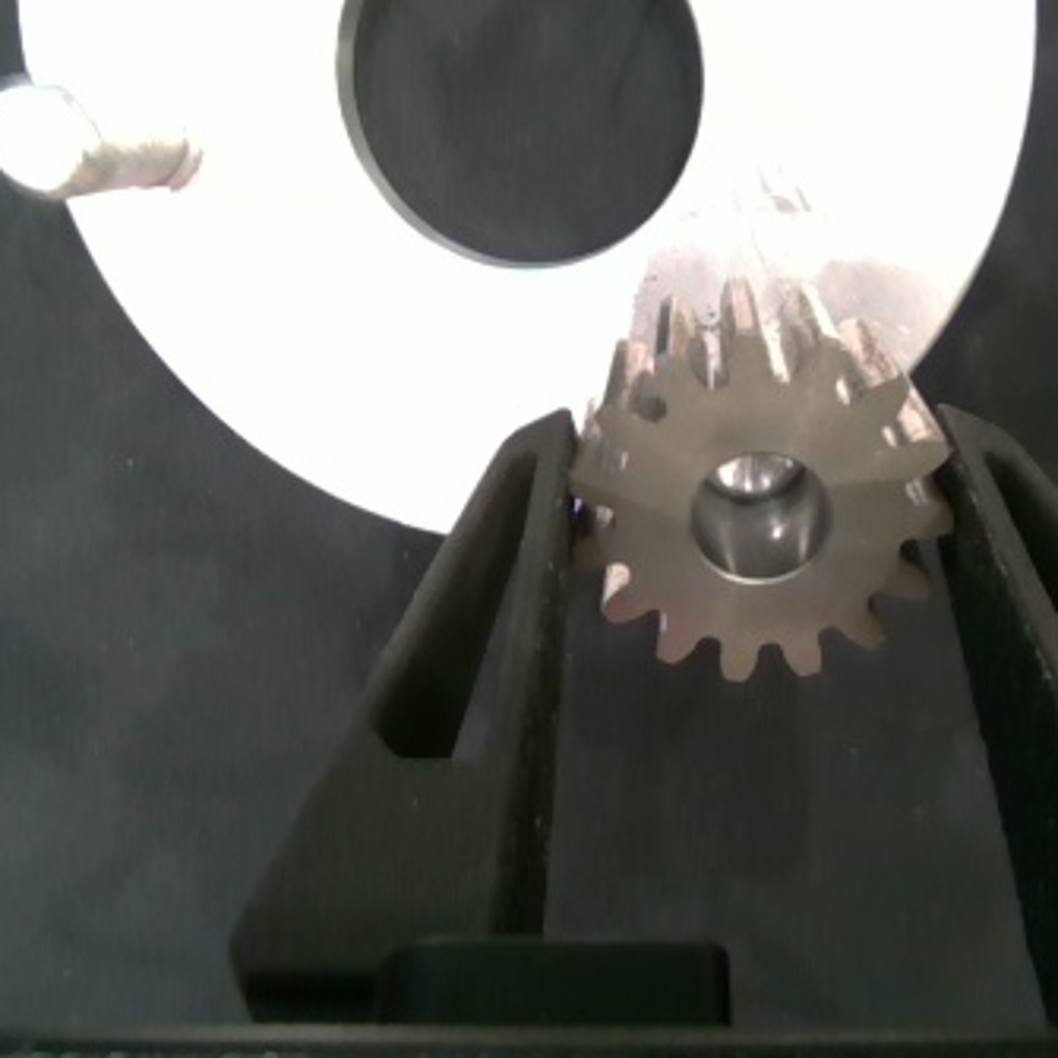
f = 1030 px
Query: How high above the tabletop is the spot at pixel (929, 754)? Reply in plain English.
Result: It's 0.0 cm up.
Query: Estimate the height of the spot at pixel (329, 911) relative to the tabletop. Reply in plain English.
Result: Its height is 10.5 cm.
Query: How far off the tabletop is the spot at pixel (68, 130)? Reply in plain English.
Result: Its height is 3.4 cm.
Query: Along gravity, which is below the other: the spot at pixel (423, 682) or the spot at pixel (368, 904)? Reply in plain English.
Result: The spot at pixel (423, 682) is lower.
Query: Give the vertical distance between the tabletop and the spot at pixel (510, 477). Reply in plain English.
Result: It's 5.8 cm up.
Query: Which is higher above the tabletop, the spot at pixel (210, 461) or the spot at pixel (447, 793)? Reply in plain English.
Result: It's the spot at pixel (447, 793).
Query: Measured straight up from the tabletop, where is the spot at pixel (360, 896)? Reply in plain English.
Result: Its height is 10.4 cm.
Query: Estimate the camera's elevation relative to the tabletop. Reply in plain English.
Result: It's 15.6 cm up.
